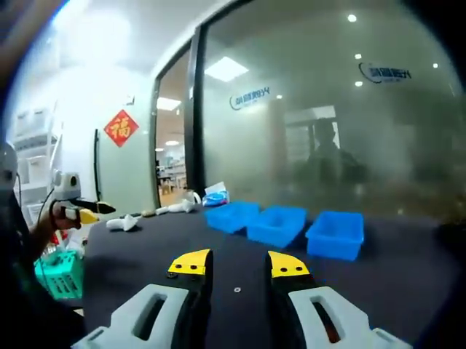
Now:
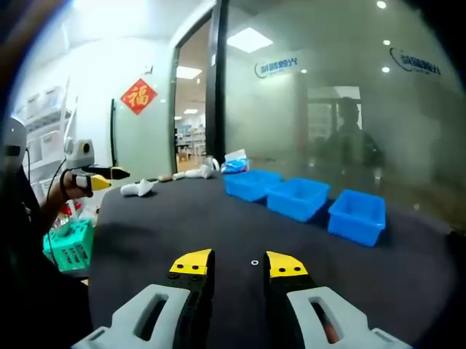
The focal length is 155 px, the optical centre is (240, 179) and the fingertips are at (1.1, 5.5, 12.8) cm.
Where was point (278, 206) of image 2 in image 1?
[258, 235]
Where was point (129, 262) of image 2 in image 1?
[119, 292]
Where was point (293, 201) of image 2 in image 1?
[271, 229]
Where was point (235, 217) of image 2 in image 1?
[216, 249]
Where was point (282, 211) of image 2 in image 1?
[261, 240]
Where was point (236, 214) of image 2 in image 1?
[218, 245]
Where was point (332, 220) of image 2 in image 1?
[310, 244]
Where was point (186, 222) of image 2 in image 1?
[171, 254]
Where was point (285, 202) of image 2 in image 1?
[264, 231]
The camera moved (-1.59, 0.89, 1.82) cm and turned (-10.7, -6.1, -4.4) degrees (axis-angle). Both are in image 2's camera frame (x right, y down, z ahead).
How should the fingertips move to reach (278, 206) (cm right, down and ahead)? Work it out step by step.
Match in image 1: (258, 235)
Lens distortion: small
With the camera's turn undone = (258, 235) rotated by (10.7, 6.1, 4.4) degrees = (271, 206)
Shift in x = 271 - 278 = -7 px, too small to triangulate
Depth ≈ 35.2 cm
Right of the camera ≈ 8.9 cm
Down from the camera ≈ 6.4 cm
Offset = (right, down, depth) - fingertips = (8.9, 6.4, 35.2) - (1.1, 5.5, 12.8) = (7.8, 0.9, 22.4) cm
Between the fingers? no
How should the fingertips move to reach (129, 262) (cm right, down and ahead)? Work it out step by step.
Match in image 1: (119, 292)
Lens distortion: too large to triangulate
Depth ≈ 17.1 cm
Right of the camera ≈ -17.8 cm
Down from the camera ≈ 13.4 cm
Offset = (right, down, depth) - fingertips = (-17.8, 13.4, 17.1) - (1.1, 5.5, 12.8) = (-18.9, 7.9, 4.3) cm
Between the fingers? no
